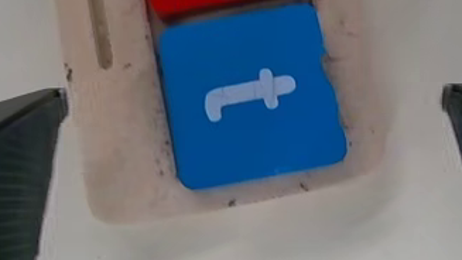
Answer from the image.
Could a parallel gripper set to 5.2 centimetres close around the blue block? Reply YES or NO. Answer: YES
Compute the depth of the blue block in camera coordinates. Use centimetres. Answer: 10.3 centimetres
